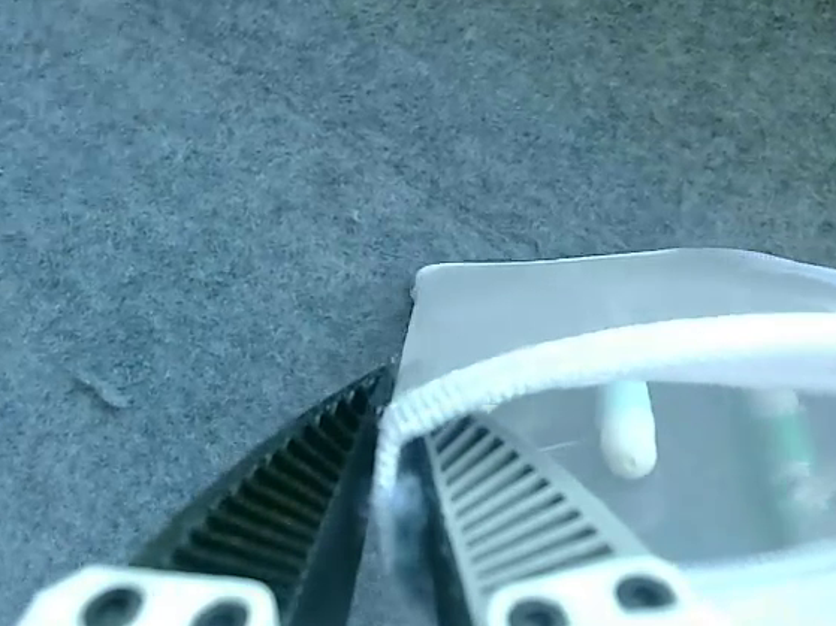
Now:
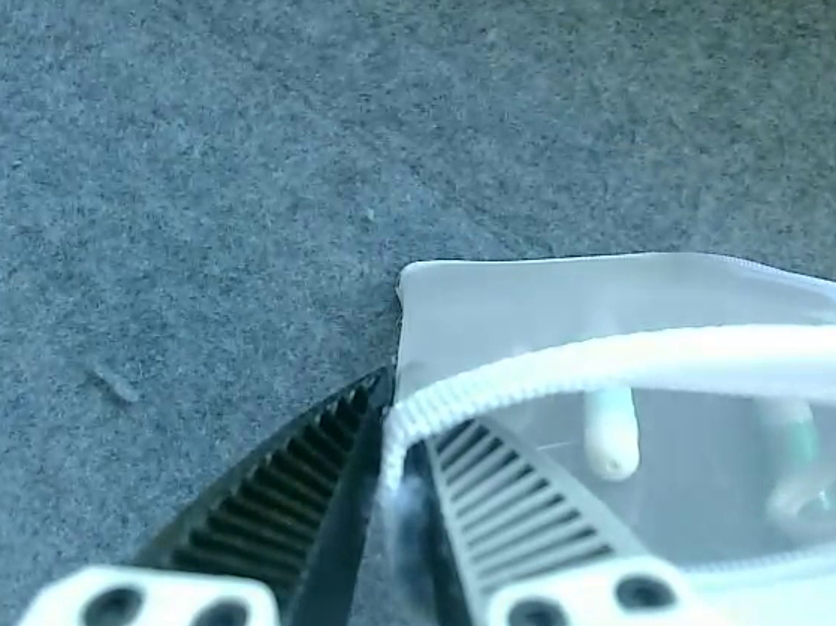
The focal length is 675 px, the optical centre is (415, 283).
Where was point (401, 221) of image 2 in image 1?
[386, 222]
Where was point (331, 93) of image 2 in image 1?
[311, 95]
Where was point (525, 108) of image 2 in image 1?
[506, 106]
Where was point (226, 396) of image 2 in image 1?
[215, 400]
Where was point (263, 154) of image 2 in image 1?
[246, 158]
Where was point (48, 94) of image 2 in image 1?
[28, 102]
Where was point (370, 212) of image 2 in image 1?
[354, 213]
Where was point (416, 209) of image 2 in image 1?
[401, 210]
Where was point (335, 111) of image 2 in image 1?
[317, 113]
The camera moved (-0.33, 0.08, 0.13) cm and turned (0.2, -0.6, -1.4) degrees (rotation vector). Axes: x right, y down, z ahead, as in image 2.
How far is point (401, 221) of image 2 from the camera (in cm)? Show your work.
Same point in image 1: (386, 222)
Lens distortion: small
Without the rotation = (386, 222) rotated by (-0.2, 0.6, 1.4) degrees = (395, 224)
Shift in x = 395 − 401 = -6 px, too small to triangulate
Estimated depth ≈ 31.2 cm
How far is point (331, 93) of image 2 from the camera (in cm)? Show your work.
Same point in image 1: (311, 95)
Lens distortion: small
Without the rotation = (311, 95) rotated by (-0.2, 0.6, 1.4) degrees = (323, 95)
Shift in x = 323 − 331 = -8 px, too small to triangulate
Estimated depth ≈ 33.0 cm
